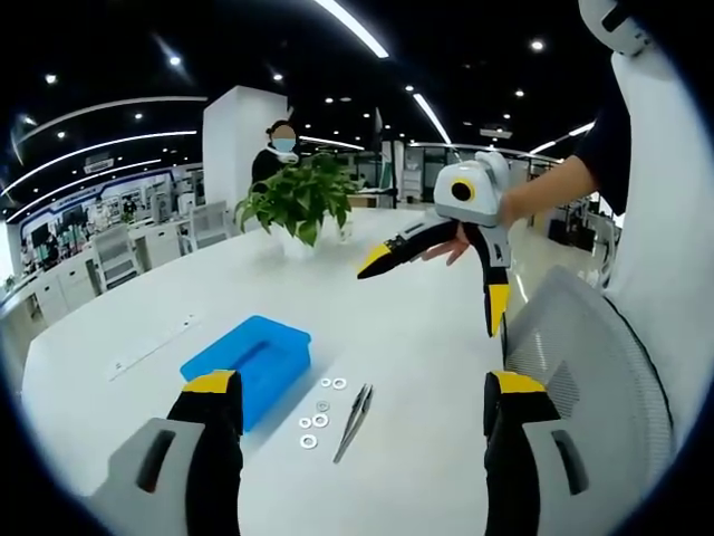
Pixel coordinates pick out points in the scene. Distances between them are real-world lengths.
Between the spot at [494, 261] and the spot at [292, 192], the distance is 22.1 in.
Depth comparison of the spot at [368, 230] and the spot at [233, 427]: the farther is the spot at [368, 230].
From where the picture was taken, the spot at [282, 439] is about 8.1 in away.
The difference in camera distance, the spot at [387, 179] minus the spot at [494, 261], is 69.6 in.
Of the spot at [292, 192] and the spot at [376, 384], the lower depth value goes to the spot at [376, 384].
